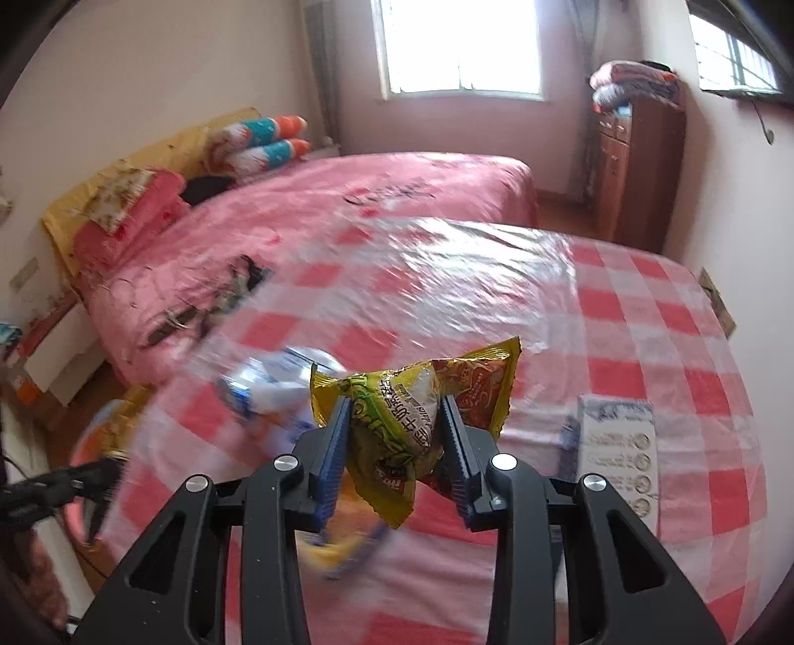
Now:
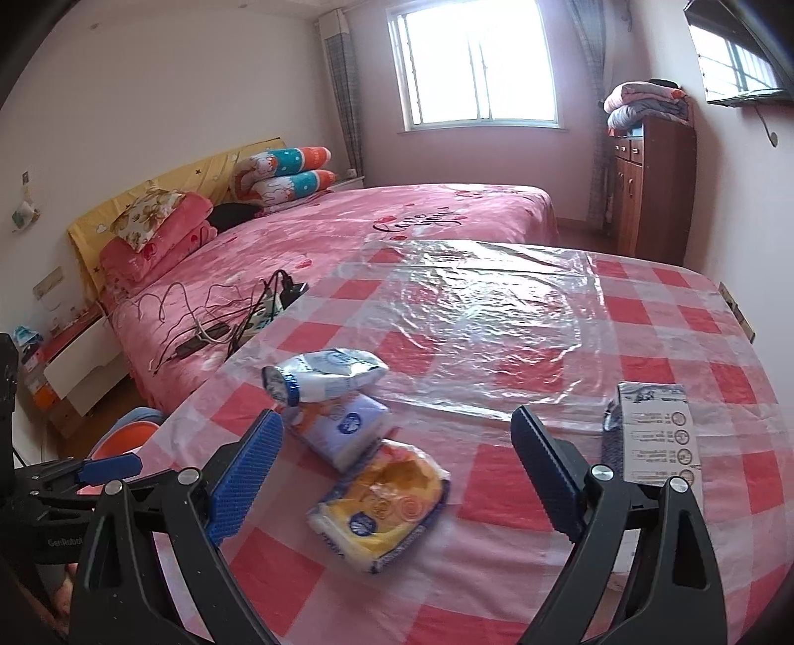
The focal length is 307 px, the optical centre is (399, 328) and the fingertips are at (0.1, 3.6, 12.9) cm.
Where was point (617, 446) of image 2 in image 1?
[572, 468]
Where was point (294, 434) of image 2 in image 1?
[253, 442]
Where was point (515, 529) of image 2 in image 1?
[461, 541]
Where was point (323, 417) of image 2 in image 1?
[276, 426]
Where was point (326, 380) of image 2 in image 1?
[275, 389]
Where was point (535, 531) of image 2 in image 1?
[483, 545]
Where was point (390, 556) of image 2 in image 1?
[345, 566]
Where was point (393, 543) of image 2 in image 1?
[345, 554]
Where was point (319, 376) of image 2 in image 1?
[269, 385]
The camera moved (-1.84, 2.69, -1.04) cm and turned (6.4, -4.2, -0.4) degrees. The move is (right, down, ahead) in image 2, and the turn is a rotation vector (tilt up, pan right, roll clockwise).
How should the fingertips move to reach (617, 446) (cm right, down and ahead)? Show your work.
Same point in image 1: (572, 468)
Lens distortion: significant, but it mostly cancels in the depth
Without the rotation = (572, 468) rotated by (-6.4, 4.2, 0.4) degrees = (614, 521)
Parallax in y = 521 − 446 = 75 px
Pixels from centre = 521 − 328 = 193 px
Depth = (focal length × move down − pixels from centre × move ahead) / parallax = (307 × 2.69 − 193 × (-1.04)) / 75 = (825.83 − (-200.72)) / 75 = 1026.55 / 75 = 13.7 cm
Right of the camera ≈ 12.8 cm
Down from the camera ≈ 7.0 cm
From the fingertips = (right, down, depth) − fingertips = (12.8, 7.0, 13.7) − (0.1, 3.6, 12.9) = (12.7, 3.4, 0.8) cm
Between the fingers? no
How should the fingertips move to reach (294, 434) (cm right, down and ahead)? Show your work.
Same point in image 1: (253, 442)
Lens distortion: too large to triangulate
Depth by eye ≈ 21.5 cm
Right of the camera ≈ -8.1 cm
Down from the camera ≈ 8.2 cm
From the fingertips = (right, down, depth) − fingertips = (-8.1, 8.2, 21.5) − (0.1, 3.6, 12.9) = (-8.2, 4.6, 8.6) cm
Between the fingers? no
